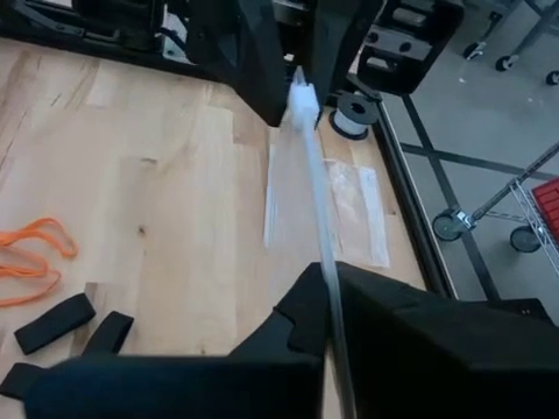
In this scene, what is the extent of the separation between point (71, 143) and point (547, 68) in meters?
4.01

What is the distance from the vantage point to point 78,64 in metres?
0.49

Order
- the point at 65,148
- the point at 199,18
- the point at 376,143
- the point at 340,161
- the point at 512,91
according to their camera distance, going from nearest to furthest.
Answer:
the point at 199,18 → the point at 65,148 → the point at 340,161 → the point at 376,143 → the point at 512,91

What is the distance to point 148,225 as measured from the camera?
0.38 metres

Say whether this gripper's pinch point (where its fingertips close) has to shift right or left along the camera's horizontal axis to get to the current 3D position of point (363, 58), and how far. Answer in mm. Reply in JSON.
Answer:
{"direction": "right", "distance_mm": 36}

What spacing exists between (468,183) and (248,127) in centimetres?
166.7

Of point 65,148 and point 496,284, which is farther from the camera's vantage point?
point 496,284

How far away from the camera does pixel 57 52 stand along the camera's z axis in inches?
19.30

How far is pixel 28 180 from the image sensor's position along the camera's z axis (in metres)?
0.37

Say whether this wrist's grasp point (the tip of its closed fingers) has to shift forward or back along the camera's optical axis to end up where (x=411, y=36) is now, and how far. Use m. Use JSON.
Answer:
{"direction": "forward", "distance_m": 0.089}

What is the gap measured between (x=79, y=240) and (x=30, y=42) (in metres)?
0.31

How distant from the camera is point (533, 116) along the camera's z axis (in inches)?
102.45

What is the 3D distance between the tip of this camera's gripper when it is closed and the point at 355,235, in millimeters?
354

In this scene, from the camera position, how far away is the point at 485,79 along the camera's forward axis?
107.27 inches

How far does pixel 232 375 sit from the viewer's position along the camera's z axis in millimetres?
36

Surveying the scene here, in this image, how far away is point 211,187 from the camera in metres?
0.43

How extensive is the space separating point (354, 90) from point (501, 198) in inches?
39.46

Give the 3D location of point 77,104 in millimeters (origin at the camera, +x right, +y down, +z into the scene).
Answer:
(-238, -124, 449)

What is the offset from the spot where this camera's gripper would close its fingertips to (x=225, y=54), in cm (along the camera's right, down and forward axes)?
(-3.7, -8.9, 6.1)

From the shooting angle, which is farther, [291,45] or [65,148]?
[65,148]

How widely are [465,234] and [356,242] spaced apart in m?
1.37

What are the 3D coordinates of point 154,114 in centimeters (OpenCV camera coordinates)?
(-15.6, -11.8, 47.5)

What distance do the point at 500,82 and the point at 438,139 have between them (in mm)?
1234

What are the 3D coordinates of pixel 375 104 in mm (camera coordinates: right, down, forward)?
(154, -168, 599)

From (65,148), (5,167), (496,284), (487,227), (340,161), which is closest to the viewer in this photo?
(5,167)

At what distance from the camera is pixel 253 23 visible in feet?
0.47

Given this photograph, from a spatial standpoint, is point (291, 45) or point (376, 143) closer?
point (291, 45)
